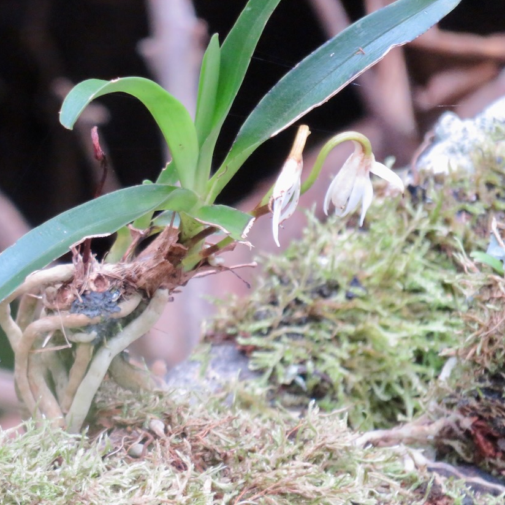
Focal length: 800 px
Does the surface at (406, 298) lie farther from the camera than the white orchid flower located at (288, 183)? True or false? true
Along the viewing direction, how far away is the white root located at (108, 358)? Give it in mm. about 198 millimeters
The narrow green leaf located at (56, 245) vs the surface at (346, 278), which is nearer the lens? the narrow green leaf located at (56, 245)
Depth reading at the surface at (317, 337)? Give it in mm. about 262 millimeters
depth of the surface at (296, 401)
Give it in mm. about 258 millimeters
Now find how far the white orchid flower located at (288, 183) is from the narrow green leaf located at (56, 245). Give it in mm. about 53 millimeters
